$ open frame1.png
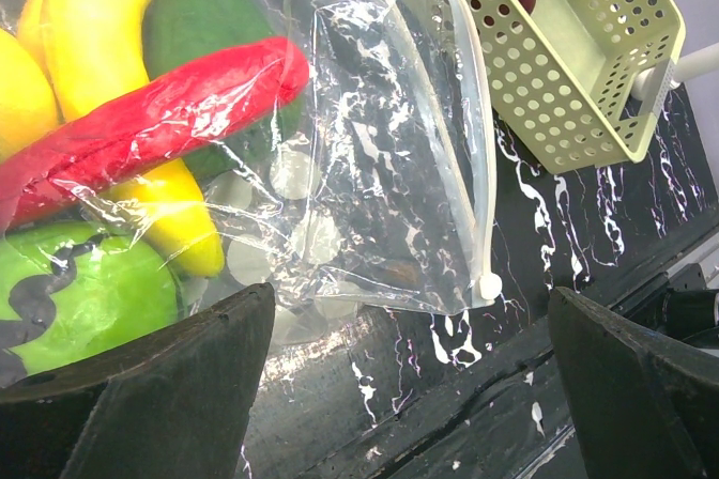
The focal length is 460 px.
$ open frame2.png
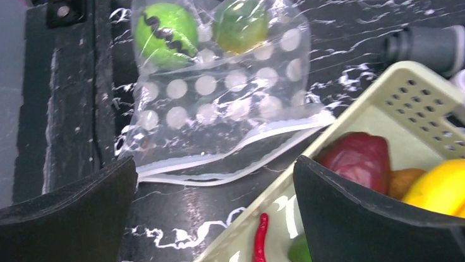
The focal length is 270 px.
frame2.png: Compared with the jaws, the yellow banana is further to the right in the image.
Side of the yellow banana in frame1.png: left.
